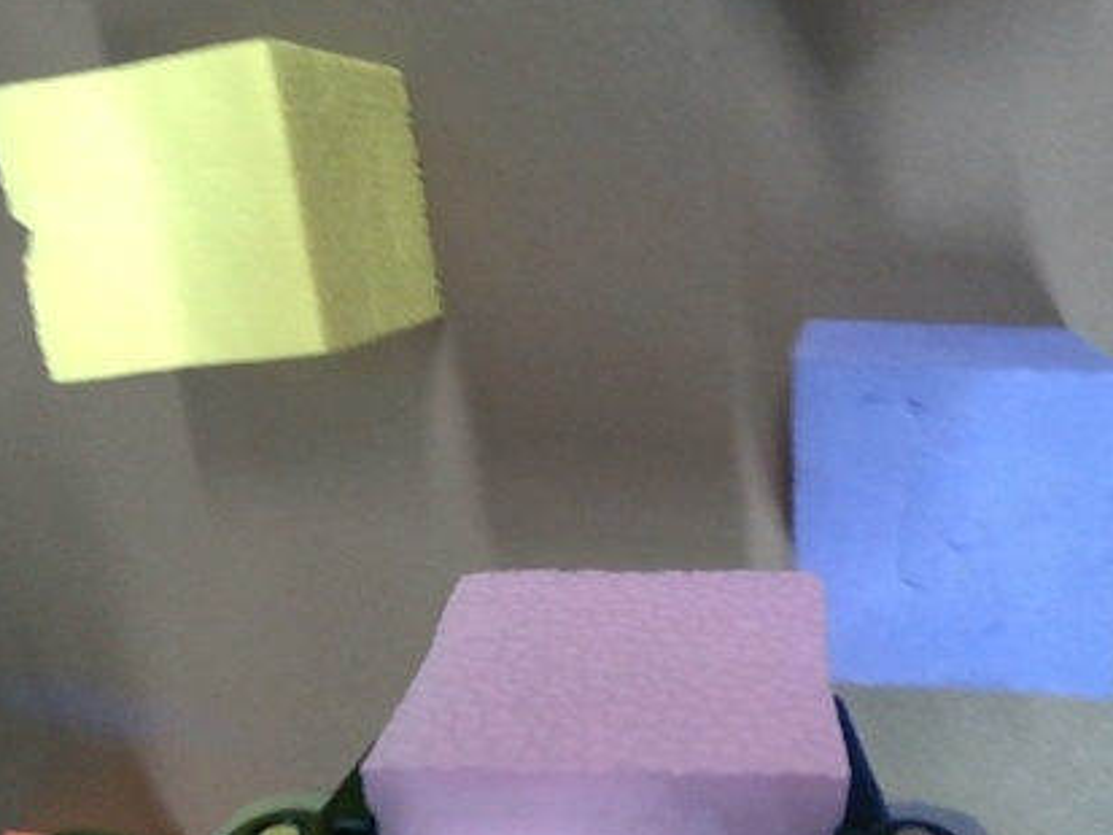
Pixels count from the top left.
<question>If the picture were rotated 90 degrees to the left, would the yellow block located at (214, 211) sit below or above the pink block located at (607, 793)?</question>
<answer>below</answer>
<question>Is pulling the yellow block located at (214, 211) to the right in the photo a way to move it away from the pink block located at (607, 793)?</question>
<answer>no</answer>
